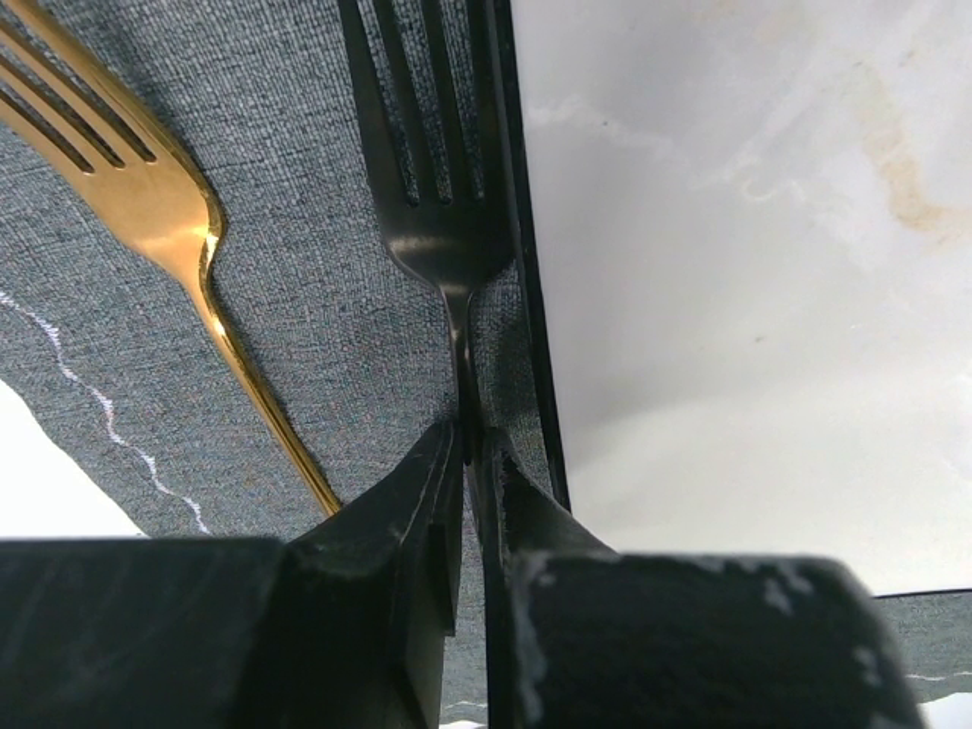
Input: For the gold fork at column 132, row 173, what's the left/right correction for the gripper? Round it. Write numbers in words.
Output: left six centimetres
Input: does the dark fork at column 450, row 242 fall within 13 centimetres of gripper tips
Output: yep
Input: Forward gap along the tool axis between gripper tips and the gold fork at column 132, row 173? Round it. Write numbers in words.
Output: one centimetre
